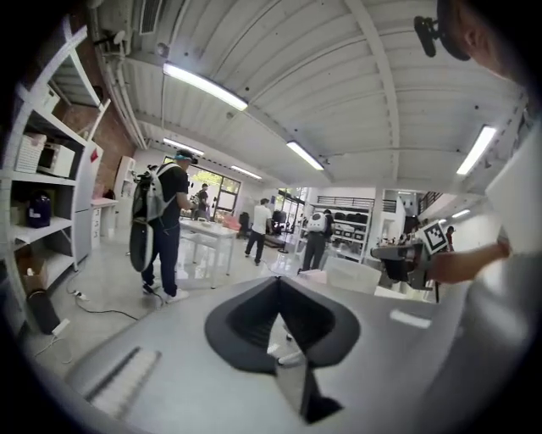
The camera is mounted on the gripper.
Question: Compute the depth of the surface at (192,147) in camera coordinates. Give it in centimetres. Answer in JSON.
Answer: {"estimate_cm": 304.1}

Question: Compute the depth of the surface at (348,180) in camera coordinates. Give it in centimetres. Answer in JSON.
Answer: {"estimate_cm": 371.6}

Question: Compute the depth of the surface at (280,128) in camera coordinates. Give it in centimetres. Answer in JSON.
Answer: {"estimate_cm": 225.5}

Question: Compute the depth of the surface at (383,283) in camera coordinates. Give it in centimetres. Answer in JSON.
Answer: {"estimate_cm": 249.7}

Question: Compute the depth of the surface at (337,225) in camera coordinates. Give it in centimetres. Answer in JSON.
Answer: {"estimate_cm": 344.4}

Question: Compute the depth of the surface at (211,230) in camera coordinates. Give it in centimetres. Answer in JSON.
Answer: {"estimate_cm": 160.0}

